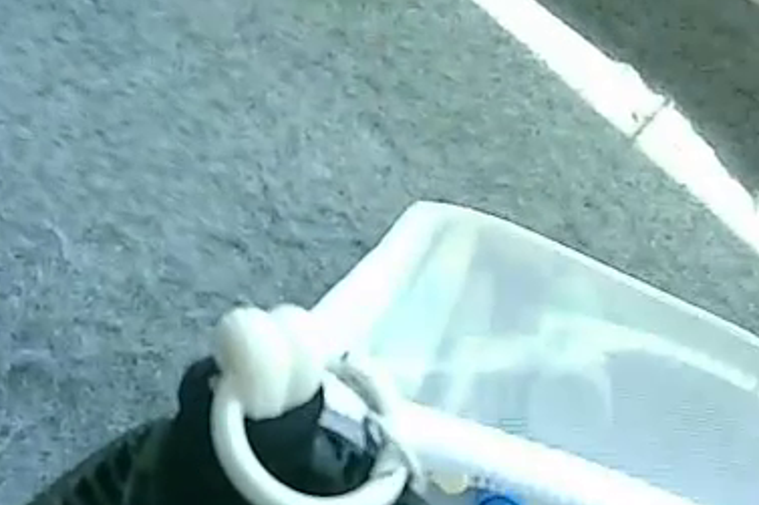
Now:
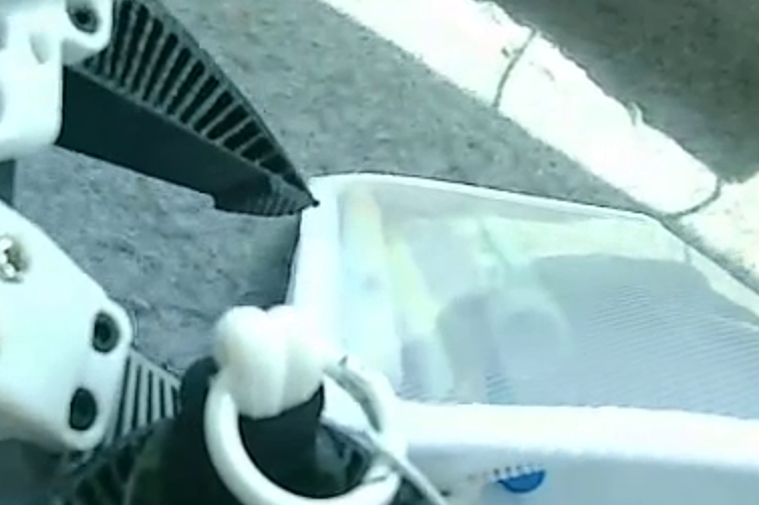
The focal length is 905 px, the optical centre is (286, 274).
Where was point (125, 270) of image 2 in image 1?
[235, 267]
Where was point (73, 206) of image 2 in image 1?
[191, 195]
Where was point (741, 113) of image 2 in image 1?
out of view
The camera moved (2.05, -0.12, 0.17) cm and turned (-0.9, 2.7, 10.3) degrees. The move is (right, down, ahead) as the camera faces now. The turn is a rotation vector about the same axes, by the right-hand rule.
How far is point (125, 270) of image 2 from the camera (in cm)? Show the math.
In image 1: (235, 267)
Lens distortion: small
Without the rotation = (235, 267) rotated by (0.9, -2.7, -10.3) degrees = (191, 266)
Parallax in x = 191 − 125 = 66 px
Pixels from centre = 191 − 286 = -95 px
Depth = (focal length × move right − pixels from centre × move ahead) ÷ parallax = (905 × 2.05 − (-95) × 0.17) ÷ 66 = (1855.25 − (-16.15)) ÷ 66 = 1871.4 ÷ 66 = 28.4 cm
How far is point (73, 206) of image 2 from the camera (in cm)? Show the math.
In image 1: (191, 195)
Lens distortion: small
Without the rotation = (191, 195) rotated by (0.9, -2.7, -10.3) degrees = (134, 202)
Parallax in x = 134 − 73 = 61 px
Pixels from centre = 134 − 286 = -152 px
Depth = (focal length × move right − pixels from centre × move ahead) ÷ parallax = (905 × 2.05 − (-152) × 0.17) ÷ 61 = (1855.25 − (-25.84)) ÷ 61 = 1881.09 ÷ 61 = 30.8 cm
